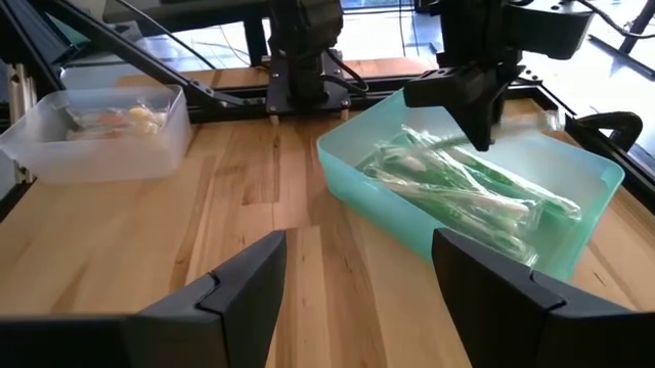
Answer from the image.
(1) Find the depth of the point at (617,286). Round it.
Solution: 30 cm
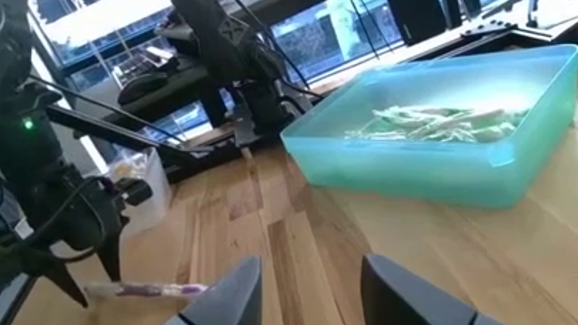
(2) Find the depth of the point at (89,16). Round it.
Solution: 338 cm
